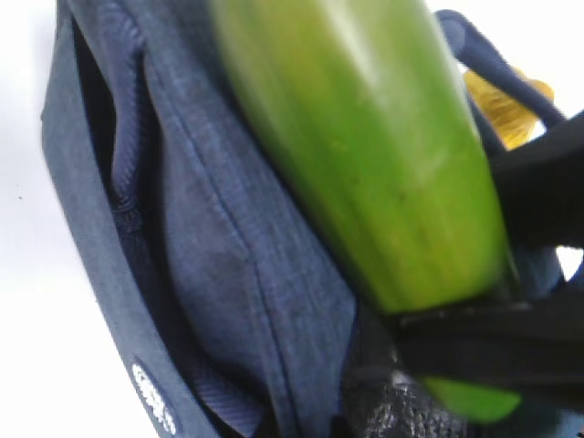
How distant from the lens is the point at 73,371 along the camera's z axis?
0.276 metres

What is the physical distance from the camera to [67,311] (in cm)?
27.8

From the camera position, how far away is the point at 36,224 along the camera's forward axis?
27.6cm

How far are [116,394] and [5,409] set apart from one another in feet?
0.199

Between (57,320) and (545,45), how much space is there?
44.3 cm

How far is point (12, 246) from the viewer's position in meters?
0.272

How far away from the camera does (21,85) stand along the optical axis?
0.277 m

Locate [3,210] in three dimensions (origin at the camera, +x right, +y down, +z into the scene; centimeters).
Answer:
(-17.4, 0.4, 27.2)

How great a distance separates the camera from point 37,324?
0.895 ft

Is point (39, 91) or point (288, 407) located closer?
point (288, 407)

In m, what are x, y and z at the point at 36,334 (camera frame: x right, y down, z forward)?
(-0.154, 0.078, 0.272)

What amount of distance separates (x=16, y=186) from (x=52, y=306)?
0.249 ft

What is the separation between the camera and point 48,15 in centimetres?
27.8

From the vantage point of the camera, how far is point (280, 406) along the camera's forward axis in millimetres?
105

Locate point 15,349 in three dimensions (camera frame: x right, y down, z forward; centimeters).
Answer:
(-16.4, 8.6, 26.8)

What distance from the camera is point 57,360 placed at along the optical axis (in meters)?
0.274

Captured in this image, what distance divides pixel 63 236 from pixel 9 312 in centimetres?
5.3

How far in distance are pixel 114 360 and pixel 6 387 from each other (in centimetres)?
6.0

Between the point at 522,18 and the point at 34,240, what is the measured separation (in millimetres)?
419
